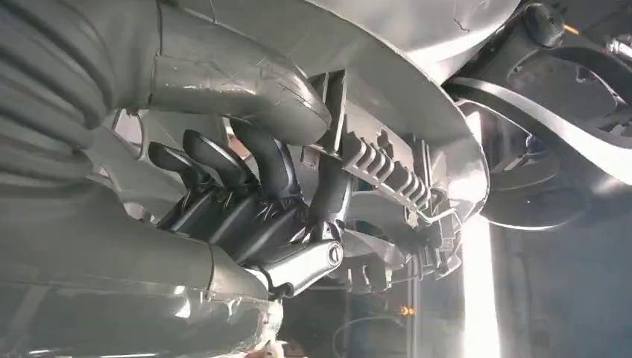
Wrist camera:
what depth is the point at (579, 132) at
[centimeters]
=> About 23.0 cm.
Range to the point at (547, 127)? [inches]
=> 9.1 in from the camera.
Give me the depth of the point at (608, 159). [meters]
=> The depth is 0.230 m.
